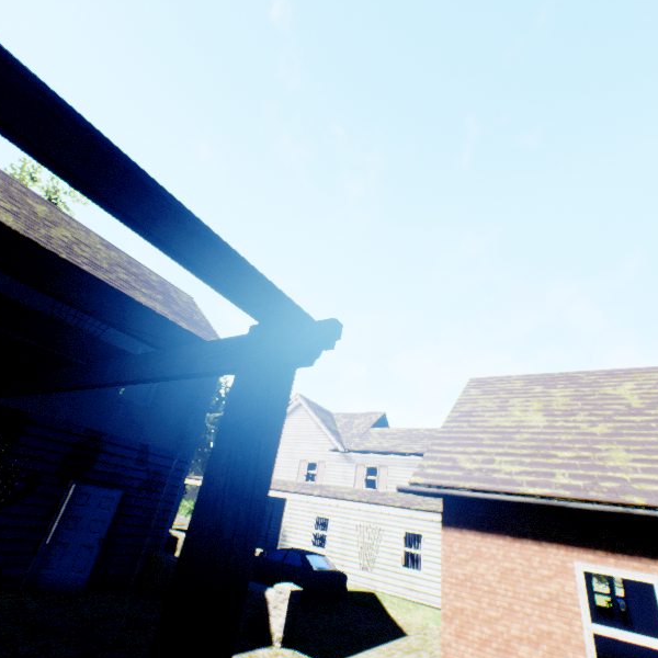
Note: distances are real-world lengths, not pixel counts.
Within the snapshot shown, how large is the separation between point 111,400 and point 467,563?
9.54 metres

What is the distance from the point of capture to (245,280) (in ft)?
4.31

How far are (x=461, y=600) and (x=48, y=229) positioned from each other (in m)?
14.2

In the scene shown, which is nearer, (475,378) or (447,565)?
(447,565)

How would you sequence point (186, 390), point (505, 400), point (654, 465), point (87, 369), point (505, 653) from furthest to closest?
point (186, 390) > point (505, 400) > point (654, 465) > point (505, 653) > point (87, 369)

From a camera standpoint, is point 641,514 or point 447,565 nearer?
point 641,514

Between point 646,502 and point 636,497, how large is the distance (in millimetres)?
153

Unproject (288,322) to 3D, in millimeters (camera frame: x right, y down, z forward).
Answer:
(-168, -24, 1494)

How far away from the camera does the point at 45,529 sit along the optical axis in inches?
329

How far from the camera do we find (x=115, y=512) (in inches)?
378

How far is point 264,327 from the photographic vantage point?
1.40 m

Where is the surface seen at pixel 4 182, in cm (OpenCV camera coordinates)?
(-1069, -483, 1180)

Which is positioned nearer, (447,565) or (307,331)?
(307,331)

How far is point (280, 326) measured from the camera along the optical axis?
1.37 m

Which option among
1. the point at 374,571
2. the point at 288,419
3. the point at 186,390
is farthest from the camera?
the point at 288,419

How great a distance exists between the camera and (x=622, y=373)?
33.5 ft

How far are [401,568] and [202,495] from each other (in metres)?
17.9

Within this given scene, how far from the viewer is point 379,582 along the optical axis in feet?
51.5

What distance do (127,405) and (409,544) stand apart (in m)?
13.6

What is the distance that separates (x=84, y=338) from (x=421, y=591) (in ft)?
57.3

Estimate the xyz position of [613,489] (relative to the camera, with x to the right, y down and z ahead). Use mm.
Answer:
(4585, 2591, 5565)

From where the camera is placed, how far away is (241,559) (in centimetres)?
107

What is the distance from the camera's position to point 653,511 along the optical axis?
194 inches
